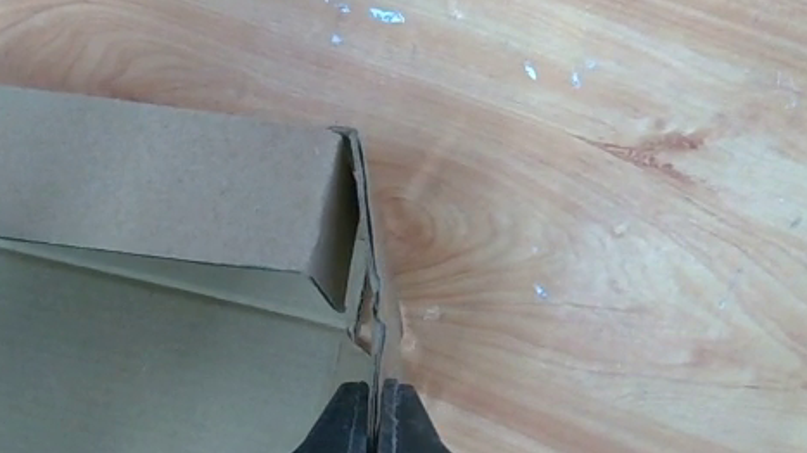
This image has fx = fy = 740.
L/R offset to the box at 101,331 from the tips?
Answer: About 6.8 cm left.
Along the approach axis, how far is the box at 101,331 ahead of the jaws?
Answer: Around 4.5 cm to go.
